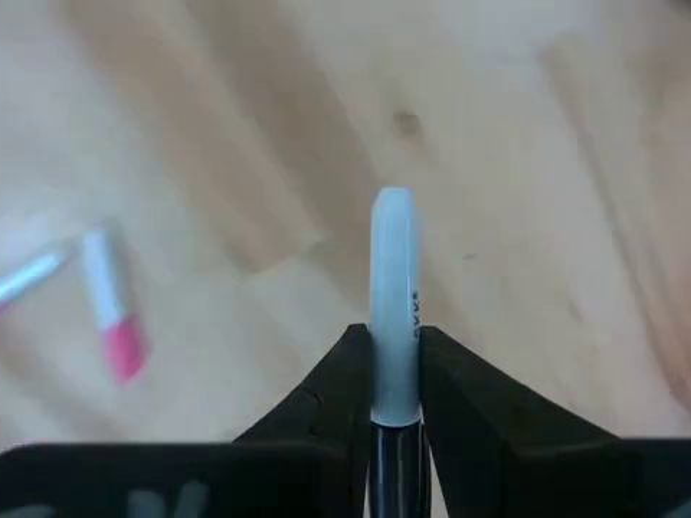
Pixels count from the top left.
ok so the pale-barrelled marker at (392, 294) and the point at (10, 301), which one is further away from the camera in this shot Answer: the point at (10, 301)
Where along the depth axis is the point at (511, 203), counting from the camera in meters? Answer: approx. 0.19 m
How far off is the point at (524, 294) from whoever took this picture in meters? Answer: approx. 0.21 m
distance from camera to the point at (75, 184) in meters? Answer: approx. 0.22 m
Which one's nearer, the point at (174, 184) or the point at (429, 51)? Answer: the point at (429, 51)
From this vantage point, how far off is the point at (687, 261) in meters? Answer: approx. 0.20 m
The point at (687, 261) is how far from the pale-barrelled marker at (392, 294) in meters? Answer: approx. 0.17 m
Distance of the point at (429, 51) relative to the point at (511, 203) in meters? Answer: approx. 0.07 m
